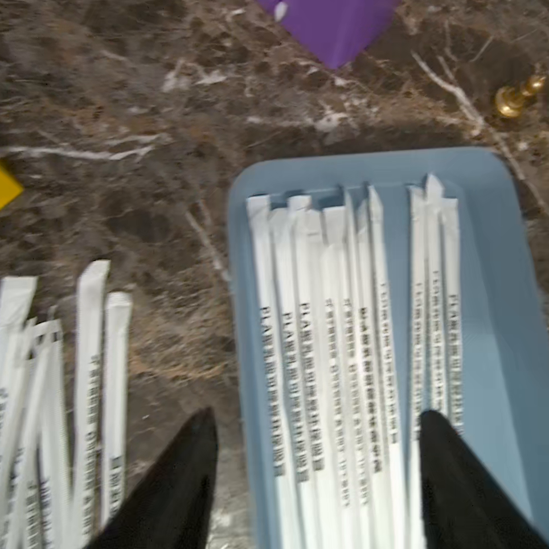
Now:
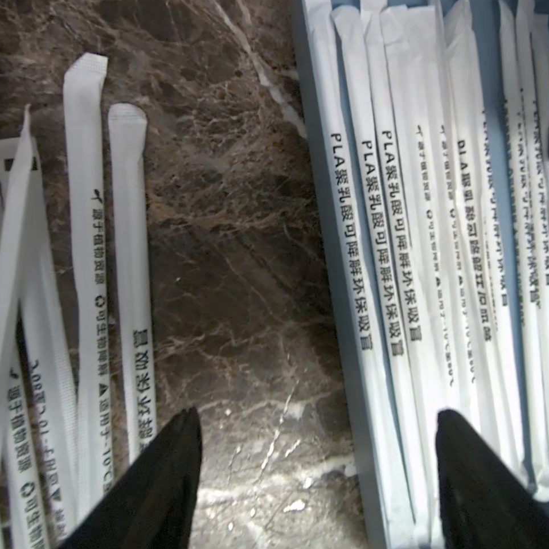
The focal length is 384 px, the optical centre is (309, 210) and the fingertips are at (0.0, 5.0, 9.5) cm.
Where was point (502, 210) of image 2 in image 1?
[399, 362]
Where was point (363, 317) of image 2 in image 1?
[277, 450]
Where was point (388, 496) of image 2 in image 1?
out of view
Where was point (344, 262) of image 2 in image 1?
[264, 407]
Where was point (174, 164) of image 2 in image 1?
[149, 332]
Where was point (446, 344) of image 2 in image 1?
[342, 474]
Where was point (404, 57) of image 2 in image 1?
[320, 246]
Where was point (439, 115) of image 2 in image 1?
[345, 290]
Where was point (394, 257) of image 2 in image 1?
[304, 403]
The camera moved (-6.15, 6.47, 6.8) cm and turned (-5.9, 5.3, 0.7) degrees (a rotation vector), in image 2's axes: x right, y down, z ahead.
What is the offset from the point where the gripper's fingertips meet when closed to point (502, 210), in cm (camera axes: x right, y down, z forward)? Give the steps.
Match in image 1: (399, 362)
Lens distortion: small
Without the rotation = (399, 362) rotated by (5.9, -5.3, -0.7) degrees = (361, 315)
Shift in x = 361 - 502 = -141 px
Pixels from centre = 361 - 309 = 52 px
Depth = (focal length × move right - pixels from centre × move ahead) / shift = (384 × (-6.15) - 52 × 6.8) / (-141) = (-2361.6 - 353.6) / (-141) = -2715.2 / (-141) = 19.3 cm
Right of the camera = (x - centre x) × depth / focal length = (502 - 309) × 19.3 / 384 = 9.7 cm
Down from the camera = (y - centre y) × depth / focal length = (210 - 210) × 19.3 / 384 = 0.0 cm
Offset = (right, down, depth) - fingertips = (9.7, 0.0, 19.3) - (0.0, 5.0, 9.5) = (9.7, -5.0, 9.8) cm
Between the fingers? no
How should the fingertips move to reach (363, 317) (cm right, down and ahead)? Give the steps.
Match in image 1: (277, 450)
Lens distortion: small
Without the rotation = (277, 450) rotated by (5.9, -5.3, -0.7) degrees = (246, 401)
Shift in x = 246 - 363 = -117 px
Pixels from centre = 246 - 309 = -63 px
Depth = (focal length × move right - pixels from centre × move ahead) / shift = (384 × (-6.15) - (-63) × 6.8) / (-117) = (-2361.6 - (-428.4)) / (-117) = -1933.2 / (-117) = 16.5 cm
Right of the camera ≈ 2.3 cm
Down from the camera ≈ 4.3 cm
Offset = (right, down, depth) - fingertips = (2.3, 4.3, 16.5) - (0.0, 5.0, 9.5) = (2.3, -0.7, 7.0) cm
Between the fingers? no
